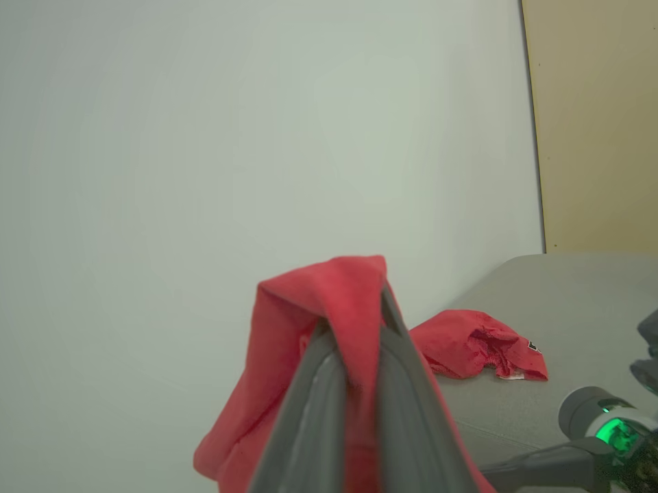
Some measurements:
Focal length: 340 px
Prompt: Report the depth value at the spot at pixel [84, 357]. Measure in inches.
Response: 17.9 inches

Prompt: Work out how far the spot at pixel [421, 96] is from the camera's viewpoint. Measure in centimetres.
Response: 97.4 centimetres

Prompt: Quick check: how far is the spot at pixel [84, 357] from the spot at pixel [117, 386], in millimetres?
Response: 60 millimetres

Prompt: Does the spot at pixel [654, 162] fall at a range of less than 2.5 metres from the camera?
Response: Yep

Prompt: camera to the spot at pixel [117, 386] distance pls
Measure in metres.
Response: 0.478 metres

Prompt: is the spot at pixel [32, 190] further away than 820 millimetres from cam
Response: Nope

